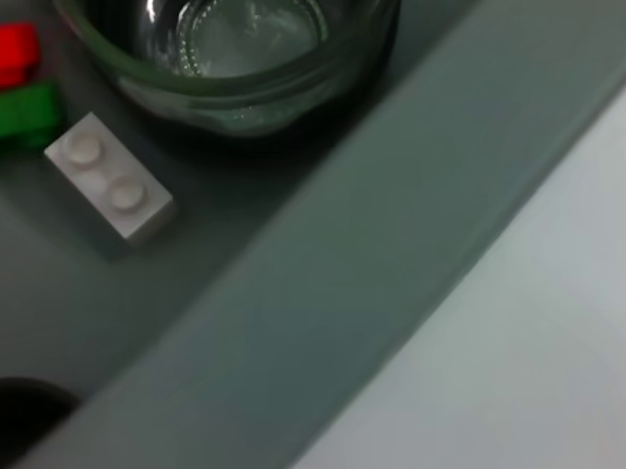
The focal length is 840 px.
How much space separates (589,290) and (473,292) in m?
0.028

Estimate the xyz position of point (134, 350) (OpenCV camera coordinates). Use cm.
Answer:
(-4.4, 2.8, 20.6)

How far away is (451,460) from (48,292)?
10.7cm

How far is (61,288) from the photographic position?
0.211m

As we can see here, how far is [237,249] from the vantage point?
210 millimetres

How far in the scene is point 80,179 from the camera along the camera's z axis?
20.7 cm

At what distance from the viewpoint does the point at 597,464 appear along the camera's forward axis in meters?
0.192

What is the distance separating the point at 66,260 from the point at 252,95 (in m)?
0.076

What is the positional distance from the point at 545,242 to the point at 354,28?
0.074 metres

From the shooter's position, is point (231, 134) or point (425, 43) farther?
point (425, 43)

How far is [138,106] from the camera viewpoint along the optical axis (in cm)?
18.8

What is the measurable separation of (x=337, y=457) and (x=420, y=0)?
0.397ft

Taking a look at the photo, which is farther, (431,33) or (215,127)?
(431,33)

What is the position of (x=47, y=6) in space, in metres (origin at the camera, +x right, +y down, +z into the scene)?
(-0.072, -0.062, 0.232)

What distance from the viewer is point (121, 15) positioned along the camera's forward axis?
0.667 ft

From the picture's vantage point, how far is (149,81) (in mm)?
168

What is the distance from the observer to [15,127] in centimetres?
20.8

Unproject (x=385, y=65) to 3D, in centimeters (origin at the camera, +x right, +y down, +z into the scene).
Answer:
(1.7, -4.0, 20.2)

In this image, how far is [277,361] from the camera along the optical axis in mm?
189

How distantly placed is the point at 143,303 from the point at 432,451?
79 mm
